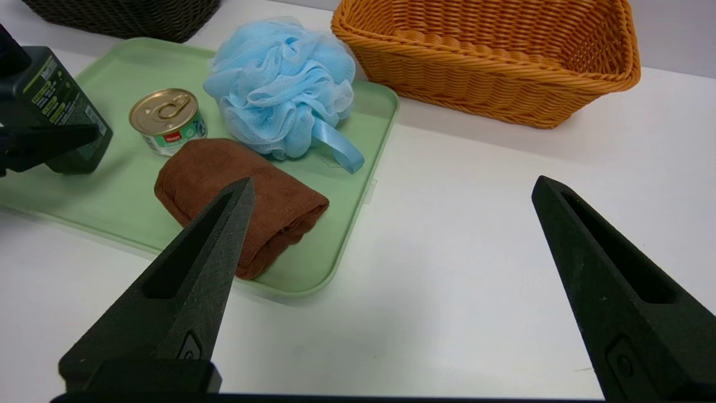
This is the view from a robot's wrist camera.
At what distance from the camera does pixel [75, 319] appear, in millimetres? 276 millimetres.
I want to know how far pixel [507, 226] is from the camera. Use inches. 12.8 inches.
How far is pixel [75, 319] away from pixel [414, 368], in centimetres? 26.0 centimetres.
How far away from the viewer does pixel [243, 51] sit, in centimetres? 29.6 centimetres.
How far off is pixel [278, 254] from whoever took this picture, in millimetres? 298 millimetres.
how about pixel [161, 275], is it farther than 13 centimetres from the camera No.
